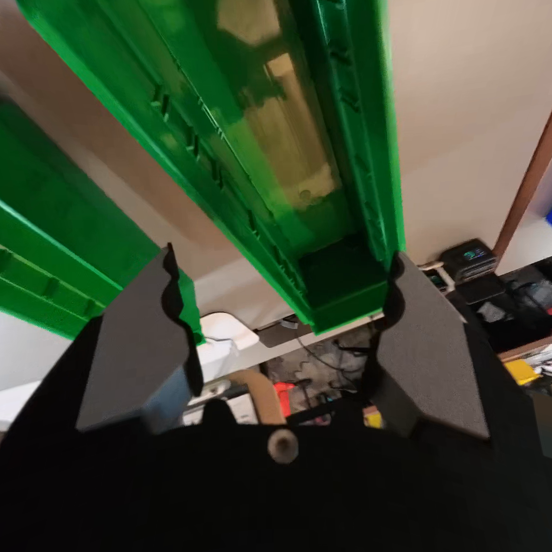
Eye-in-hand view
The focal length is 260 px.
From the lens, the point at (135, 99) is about 106 mm away.
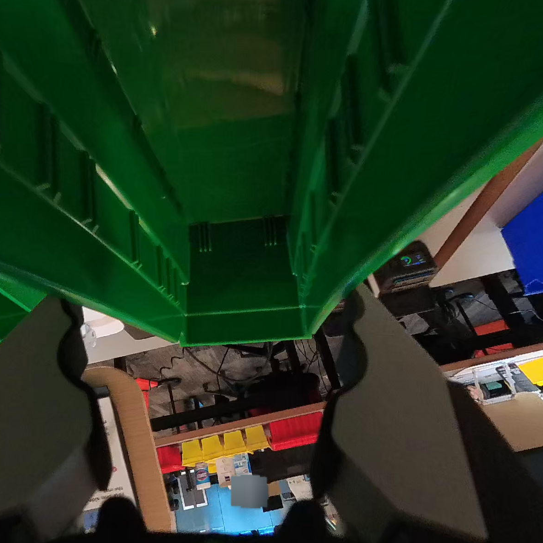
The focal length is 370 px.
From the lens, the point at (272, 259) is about 271 mm away.
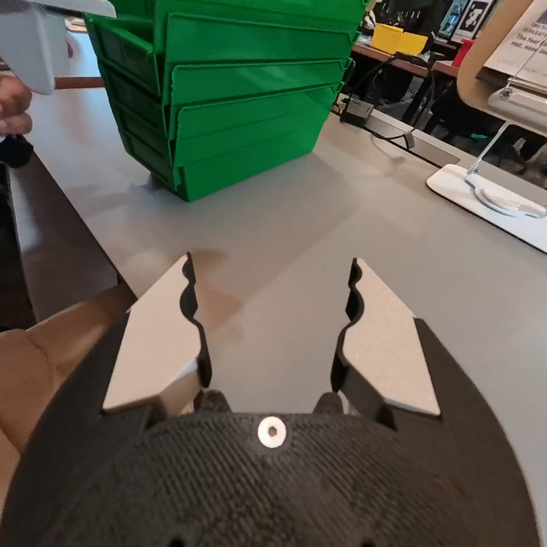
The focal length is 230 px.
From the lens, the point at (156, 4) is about 140 mm away.
